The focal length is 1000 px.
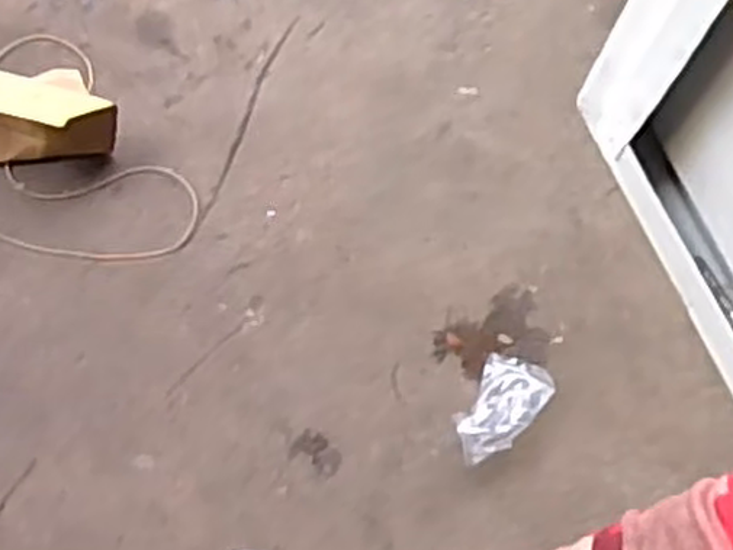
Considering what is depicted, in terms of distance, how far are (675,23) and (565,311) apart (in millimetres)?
891

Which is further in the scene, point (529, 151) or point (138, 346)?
point (529, 151)

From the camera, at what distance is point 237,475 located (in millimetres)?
1381

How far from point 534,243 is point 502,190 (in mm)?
98

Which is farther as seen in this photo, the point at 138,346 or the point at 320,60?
the point at 320,60

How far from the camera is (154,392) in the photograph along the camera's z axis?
1.408 meters

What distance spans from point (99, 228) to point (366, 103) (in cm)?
45.6

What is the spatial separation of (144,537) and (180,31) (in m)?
0.793

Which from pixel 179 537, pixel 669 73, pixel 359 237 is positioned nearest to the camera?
pixel 669 73

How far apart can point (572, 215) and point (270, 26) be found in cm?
56.6

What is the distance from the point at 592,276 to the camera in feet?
4.961

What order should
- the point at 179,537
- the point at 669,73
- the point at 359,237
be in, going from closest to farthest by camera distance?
1. the point at 669,73
2. the point at 179,537
3. the point at 359,237

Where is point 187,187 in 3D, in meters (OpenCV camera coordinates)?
(-0.273, -0.133, 1.514)

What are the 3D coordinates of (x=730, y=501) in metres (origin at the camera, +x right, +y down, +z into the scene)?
(0.075, 0.046, 0.208)

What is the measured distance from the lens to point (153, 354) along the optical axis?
1.427 meters

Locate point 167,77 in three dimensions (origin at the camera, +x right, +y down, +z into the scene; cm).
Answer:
(-31.5, -31.2, 157.0)

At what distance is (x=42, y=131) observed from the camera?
1469 millimetres

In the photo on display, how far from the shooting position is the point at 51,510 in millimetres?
1357

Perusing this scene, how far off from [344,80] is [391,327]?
411 millimetres

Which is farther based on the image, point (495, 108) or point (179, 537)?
point (495, 108)

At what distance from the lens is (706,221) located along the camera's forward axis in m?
0.717

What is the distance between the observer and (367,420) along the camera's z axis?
1.422 m

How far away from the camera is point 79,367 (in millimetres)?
1418
